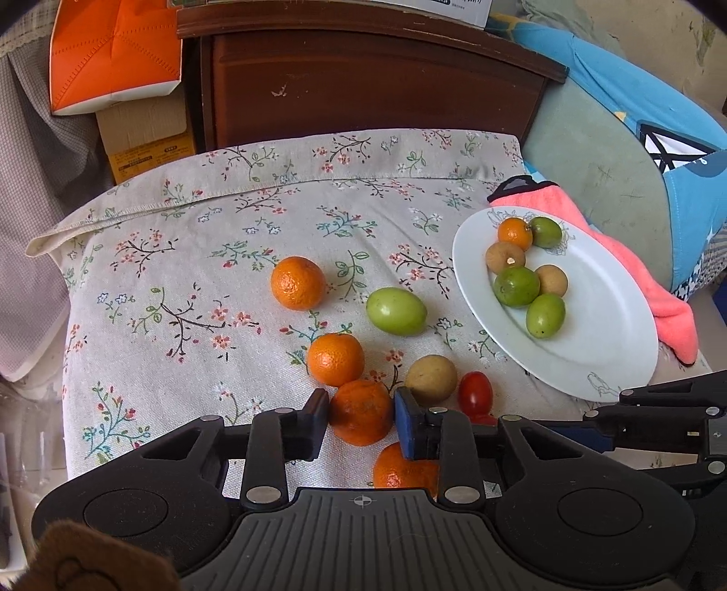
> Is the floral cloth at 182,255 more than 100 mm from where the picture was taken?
yep
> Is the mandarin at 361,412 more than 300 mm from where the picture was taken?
nope
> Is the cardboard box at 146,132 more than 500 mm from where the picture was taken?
nope
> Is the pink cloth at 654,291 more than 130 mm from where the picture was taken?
yep
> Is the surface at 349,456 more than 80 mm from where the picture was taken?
yep
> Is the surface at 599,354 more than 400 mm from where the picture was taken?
nope
